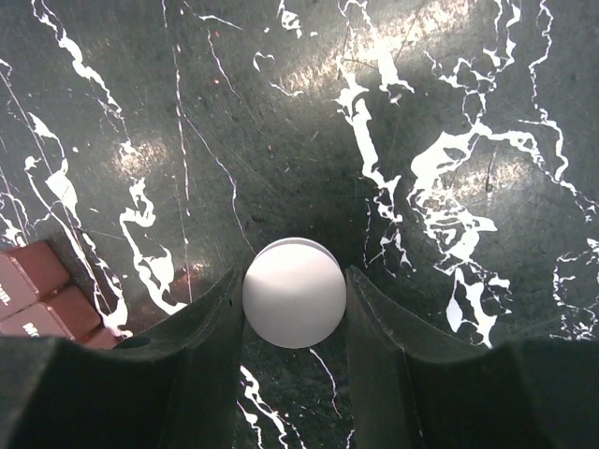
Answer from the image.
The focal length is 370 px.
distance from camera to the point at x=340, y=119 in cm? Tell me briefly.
14.0 centimeters from the camera.
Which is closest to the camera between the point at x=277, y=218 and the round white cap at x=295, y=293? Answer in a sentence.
That would be the round white cap at x=295, y=293.
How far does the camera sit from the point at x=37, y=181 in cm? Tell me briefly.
Looks like 18.0 centimeters.
